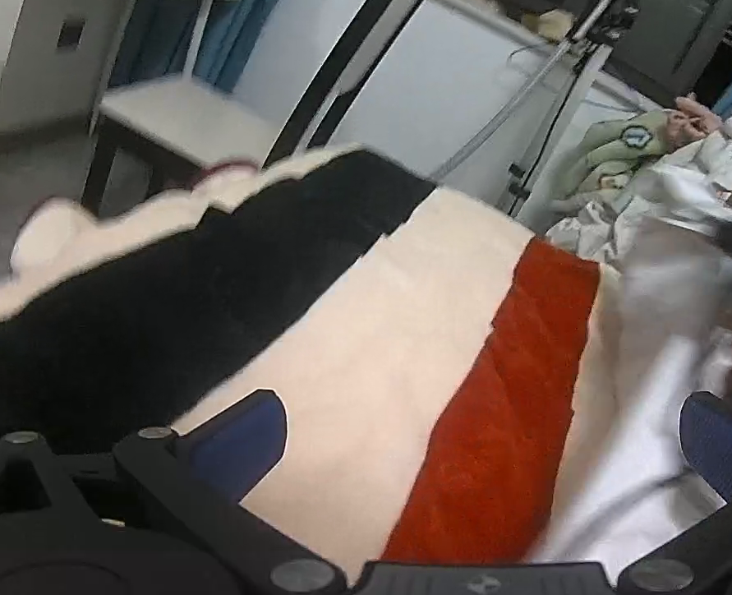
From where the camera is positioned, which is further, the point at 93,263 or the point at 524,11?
the point at 524,11

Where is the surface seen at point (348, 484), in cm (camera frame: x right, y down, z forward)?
(-1.1, 9.4, 30.3)

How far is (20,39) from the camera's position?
4.380 feet

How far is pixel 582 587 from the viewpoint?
57 mm

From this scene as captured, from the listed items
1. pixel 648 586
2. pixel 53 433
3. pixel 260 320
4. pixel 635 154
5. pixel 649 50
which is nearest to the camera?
pixel 648 586

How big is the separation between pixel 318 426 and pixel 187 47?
167.4 centimetres

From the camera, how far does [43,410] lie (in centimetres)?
24.9

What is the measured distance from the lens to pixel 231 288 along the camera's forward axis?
0.36 metres

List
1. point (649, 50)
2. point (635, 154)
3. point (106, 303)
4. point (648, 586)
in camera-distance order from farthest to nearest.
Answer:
point (649, 50) → point (635, 154) → point (106, 303) → point (648, 586)

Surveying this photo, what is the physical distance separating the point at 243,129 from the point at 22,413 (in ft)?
3.92

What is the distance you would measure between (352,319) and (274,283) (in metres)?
0.06

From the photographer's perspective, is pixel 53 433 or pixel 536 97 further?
pixel 536 97

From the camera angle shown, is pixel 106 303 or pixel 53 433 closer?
pixel 53 433

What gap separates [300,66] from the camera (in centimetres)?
179.5

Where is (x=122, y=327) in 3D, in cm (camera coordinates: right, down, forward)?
(-12.6, 1.7, 29.9)

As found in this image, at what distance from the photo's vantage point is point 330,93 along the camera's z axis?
1.09m

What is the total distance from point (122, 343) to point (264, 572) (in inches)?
9.96

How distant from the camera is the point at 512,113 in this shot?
4.682 ft

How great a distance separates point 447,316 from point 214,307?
0.646ft

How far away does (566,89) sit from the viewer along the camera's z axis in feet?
4.44

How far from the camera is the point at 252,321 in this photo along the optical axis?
1.164 feet

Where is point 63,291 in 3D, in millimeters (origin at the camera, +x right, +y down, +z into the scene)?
(-160, -1, 295)

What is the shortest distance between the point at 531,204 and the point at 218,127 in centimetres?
85.6
